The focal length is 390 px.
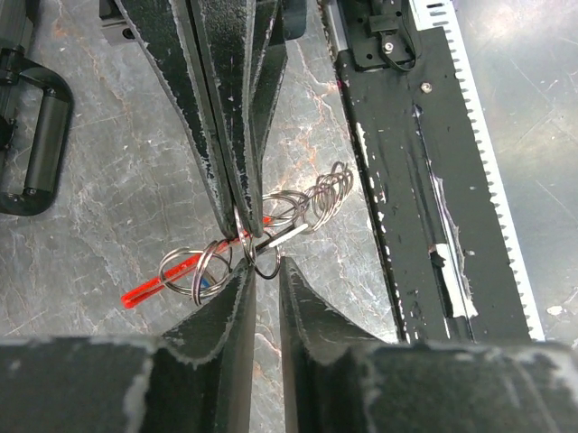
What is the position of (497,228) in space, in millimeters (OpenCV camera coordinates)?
(199, 12, 382)

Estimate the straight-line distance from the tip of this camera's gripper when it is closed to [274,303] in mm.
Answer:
222

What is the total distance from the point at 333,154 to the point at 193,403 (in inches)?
14.02

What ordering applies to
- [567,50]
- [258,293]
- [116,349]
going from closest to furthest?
[116,349] → [258,293] → [567,50]

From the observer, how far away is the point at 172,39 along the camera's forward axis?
0.330 ft

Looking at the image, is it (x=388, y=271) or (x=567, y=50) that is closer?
(x=388, y=271)

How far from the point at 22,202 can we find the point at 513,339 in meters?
0.461

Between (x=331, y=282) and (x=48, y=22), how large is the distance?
38.5cm

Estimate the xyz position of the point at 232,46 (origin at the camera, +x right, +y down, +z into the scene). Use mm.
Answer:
(-15, -45, 102)

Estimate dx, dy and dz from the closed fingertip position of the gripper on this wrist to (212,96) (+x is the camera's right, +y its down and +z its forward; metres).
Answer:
(-0.012, -0.052, -0.042)

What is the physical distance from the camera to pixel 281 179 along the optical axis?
0.378 m

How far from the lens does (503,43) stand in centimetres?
41.0

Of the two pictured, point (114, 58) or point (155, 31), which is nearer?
point (155, 31)

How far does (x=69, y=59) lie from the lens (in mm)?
379

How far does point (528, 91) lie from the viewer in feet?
1.325

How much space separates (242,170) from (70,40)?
37.5cm

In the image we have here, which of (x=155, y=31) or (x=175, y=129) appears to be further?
(x=175, y=129)

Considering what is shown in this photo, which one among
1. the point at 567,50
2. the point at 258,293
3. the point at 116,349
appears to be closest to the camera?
the point at 116,349

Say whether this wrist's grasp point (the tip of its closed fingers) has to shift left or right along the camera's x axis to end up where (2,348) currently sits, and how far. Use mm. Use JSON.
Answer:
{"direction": "left", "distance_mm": 16}

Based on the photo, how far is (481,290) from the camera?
373 millimetres

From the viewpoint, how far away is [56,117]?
35.2cm

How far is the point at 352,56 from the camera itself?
1.302 feet

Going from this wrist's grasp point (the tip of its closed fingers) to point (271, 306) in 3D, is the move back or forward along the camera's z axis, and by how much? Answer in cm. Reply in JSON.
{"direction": "forward", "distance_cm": 21.3}

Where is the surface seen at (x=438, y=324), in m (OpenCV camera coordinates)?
(0.139, 0.101, 0.369)

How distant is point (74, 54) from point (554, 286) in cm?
51.9

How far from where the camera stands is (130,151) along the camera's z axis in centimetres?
37.1
